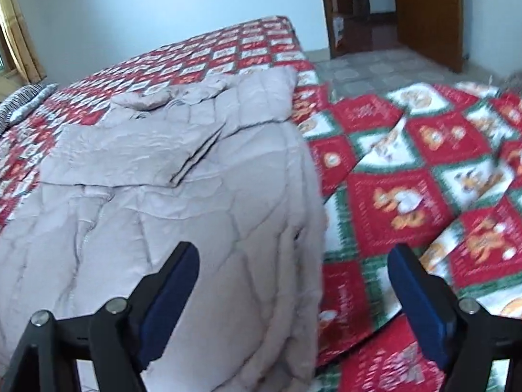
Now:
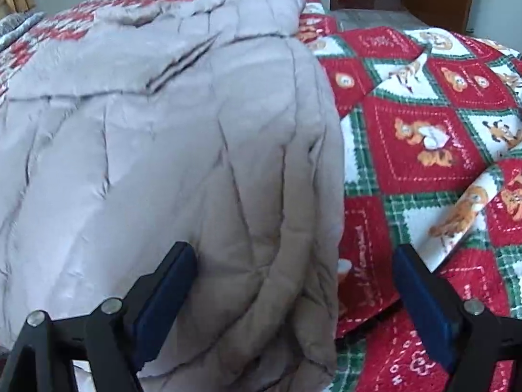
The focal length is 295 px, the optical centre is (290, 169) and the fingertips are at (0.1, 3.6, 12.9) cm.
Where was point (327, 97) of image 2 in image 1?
[312, 187]
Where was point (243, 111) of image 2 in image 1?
[248, 204]
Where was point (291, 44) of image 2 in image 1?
[285, 131]
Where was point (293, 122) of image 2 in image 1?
[285, 213]
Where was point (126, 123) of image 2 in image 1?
[157, 213]
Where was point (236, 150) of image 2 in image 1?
[245, 239]
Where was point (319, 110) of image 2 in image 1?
[304, 202]
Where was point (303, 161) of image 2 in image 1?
[291, 247]
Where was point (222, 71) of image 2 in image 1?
[230, 164]
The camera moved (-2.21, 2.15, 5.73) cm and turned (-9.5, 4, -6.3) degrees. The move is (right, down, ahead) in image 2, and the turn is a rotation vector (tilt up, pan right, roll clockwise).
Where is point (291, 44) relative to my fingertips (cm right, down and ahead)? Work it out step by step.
Match in image 1: (285, 131)
Lens distortion: too large to triangulate
Depth ≈ 25.8 cm
Right of the camera ≈ 0.1 cm
Down from the camera ≈ -11.7 cm
From the fingertips = (right, down, depth) - fingertips = (0.1, -11.7, 25.8) - (0.1, 3.6, 12.9) = (0.0, -15.3, 12.9) cm
If I closed now, would that point be between the fingertips? no
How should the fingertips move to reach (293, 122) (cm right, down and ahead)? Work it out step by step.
Match in image 1: (285, 213)
Lens distortion: small
Without the rotation = (285, 213) rotated by (9.5, -4, 6.3) degrees = (262, 162)
Parallax in y = 162 - 122 = 40 px
Pixels from centre = 162 - 169 = -7 px
Depth = (focal length * move down - pixels from centre * move ahead) / parallax = (295 * 2.15 - (-7) * 5.73) / 40 = (634.25 - (-40.11)) / 40 = 674.36 / 40 = 16.9 cm
Right of the camera = (x - centre x) * depth / focal length = (293 - 290) * 16.9 / 295 = 0.2 cm
Down from the camera = (y - centre y) * depth / focal length = (122 - 169) * 16.9 / 295 = -2.7 cm
From the fingertips = (right, down, depth) - fingertips = (0.2, -2.7, 16.9) - (0.1, 3.6, 12.9) = (0.1, -6.3, 4.0) cm
If I closed now, would that point be between the fingertips? no
